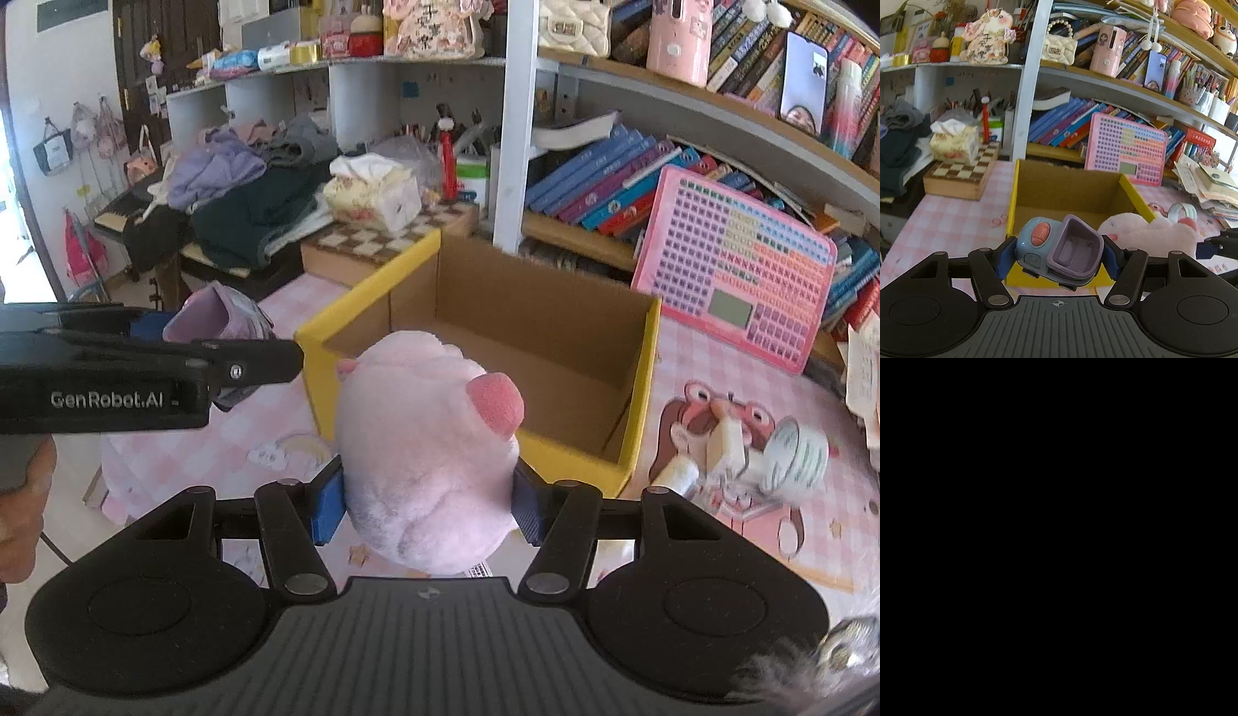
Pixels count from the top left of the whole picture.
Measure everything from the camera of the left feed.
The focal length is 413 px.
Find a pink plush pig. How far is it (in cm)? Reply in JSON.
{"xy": [429, 440], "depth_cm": 11.1}
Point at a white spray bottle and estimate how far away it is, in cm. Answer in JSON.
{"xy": [682, 468], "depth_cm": 29.8}
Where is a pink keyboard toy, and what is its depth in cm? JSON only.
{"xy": [737, 275], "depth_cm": 45.4}
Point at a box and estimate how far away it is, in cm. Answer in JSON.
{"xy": [528, 353], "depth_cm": 45.0}
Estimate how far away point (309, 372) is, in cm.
30.0
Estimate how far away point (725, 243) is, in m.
0.45
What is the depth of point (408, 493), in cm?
11.0
